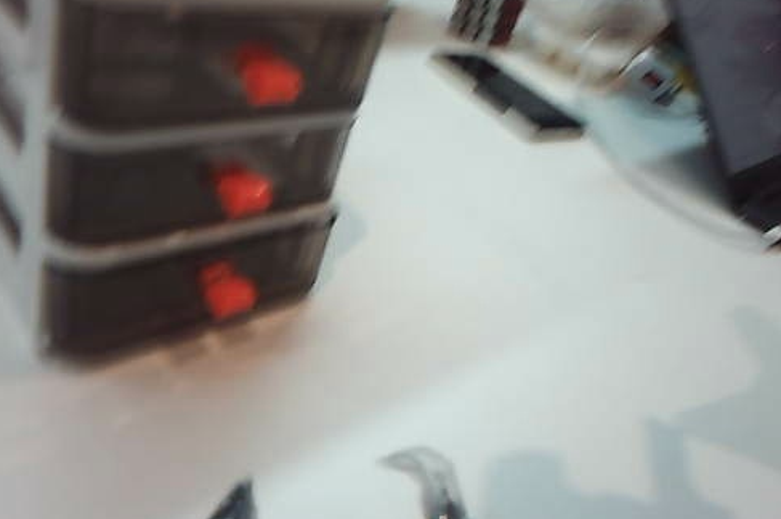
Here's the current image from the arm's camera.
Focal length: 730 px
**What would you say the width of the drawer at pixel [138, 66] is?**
~0.041 m

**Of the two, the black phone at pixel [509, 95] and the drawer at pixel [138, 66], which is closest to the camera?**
the drawer

